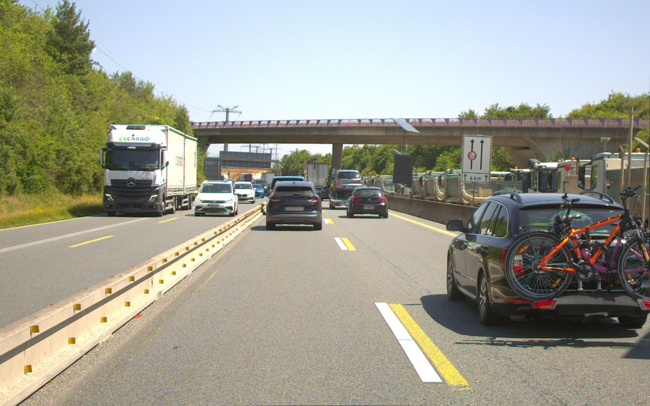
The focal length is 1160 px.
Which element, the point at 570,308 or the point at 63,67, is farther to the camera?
the point at 63,67

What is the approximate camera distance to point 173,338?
446 inches

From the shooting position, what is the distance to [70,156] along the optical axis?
2474 inches

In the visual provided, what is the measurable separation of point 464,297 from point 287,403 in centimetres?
700

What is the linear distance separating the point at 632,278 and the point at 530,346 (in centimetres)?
115

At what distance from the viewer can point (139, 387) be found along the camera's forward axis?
8.58 metres

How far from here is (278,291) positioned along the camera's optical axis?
53.3ft

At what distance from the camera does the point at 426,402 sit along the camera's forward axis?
8.15 meters

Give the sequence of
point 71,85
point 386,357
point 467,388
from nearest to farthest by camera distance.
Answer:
point 467,388, point 386,357, point 71,85

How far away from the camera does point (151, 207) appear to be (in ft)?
164

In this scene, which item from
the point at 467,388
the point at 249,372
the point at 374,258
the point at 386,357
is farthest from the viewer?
the point at 374,258

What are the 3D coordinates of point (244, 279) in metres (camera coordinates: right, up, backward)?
(-1.22, -1.26, -18.04)

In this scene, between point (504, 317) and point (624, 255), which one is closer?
point (624, 255)

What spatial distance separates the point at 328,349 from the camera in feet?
35.0

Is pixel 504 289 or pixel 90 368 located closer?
pixel 90 368

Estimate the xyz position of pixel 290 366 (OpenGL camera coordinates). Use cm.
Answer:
(-27, -138, -959)

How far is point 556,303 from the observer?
10813 mm

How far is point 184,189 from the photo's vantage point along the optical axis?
54.5 metres

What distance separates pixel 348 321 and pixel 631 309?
349 cm

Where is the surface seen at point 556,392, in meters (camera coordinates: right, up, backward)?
(1.74, -1.43, -8.63)

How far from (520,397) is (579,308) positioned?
2.31m

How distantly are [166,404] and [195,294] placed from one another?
7803 mm

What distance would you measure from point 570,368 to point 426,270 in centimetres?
1087
